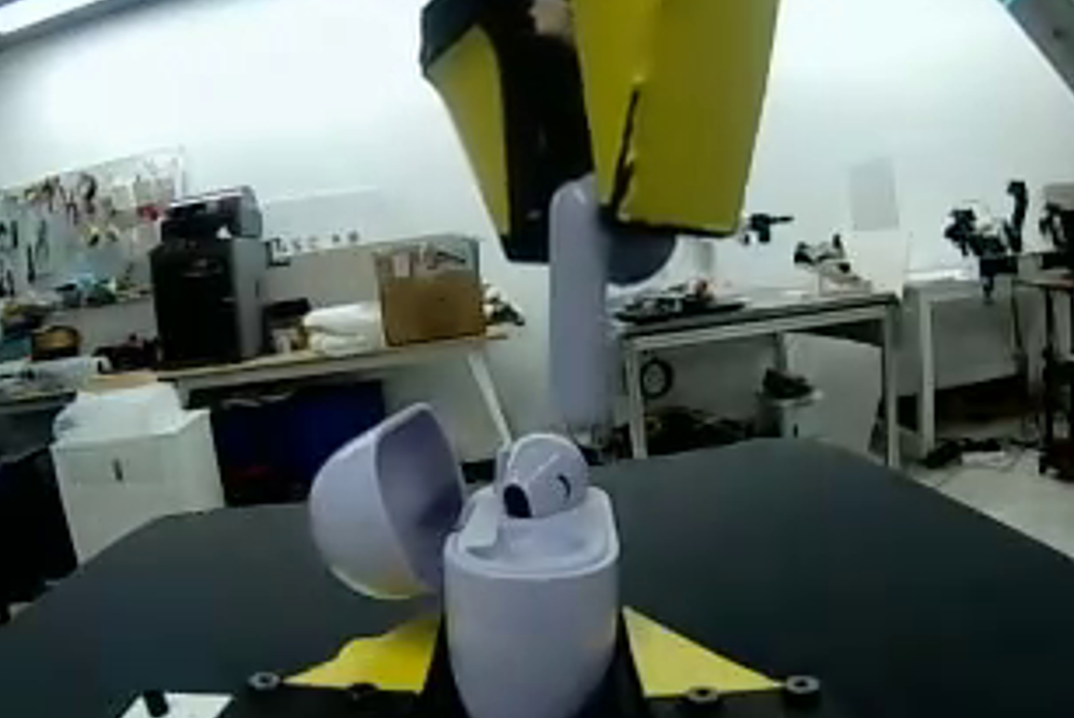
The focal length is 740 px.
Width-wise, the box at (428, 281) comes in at 0.34 m.
